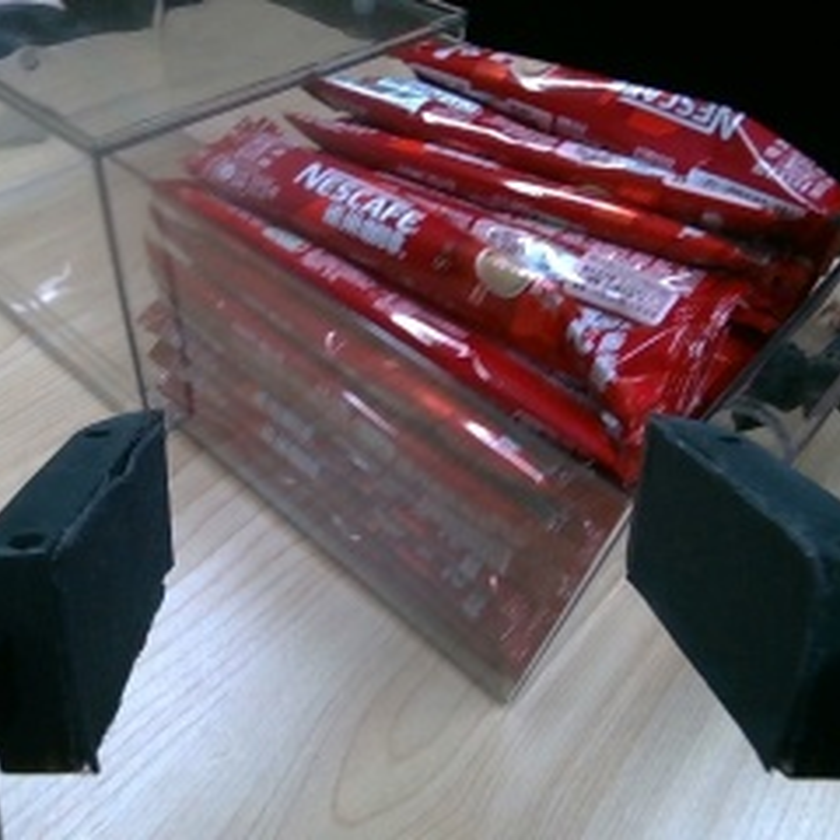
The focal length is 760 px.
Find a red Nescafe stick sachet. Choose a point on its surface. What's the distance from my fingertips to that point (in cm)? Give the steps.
Where the fingertips would meet: at (393, 470), depth ≈ 11.4 cm
Red Nescafe stick sachet: at (404, 106), depth ≈ 22.5 cm
Forward = object depth - fingertip depth = 22.5 - 11.4 = 11.1 cm
Right of the fingertips ≈ 1.3 cm
Down from the fingertips ≈ -10.1 cm
Total distance = √(forward² + right² + down²) = √(11.1² + 1.3² + (-10.1)²) = 15.1 cm
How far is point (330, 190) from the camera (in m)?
0.185
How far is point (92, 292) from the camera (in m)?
0.232
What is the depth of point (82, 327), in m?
0.254
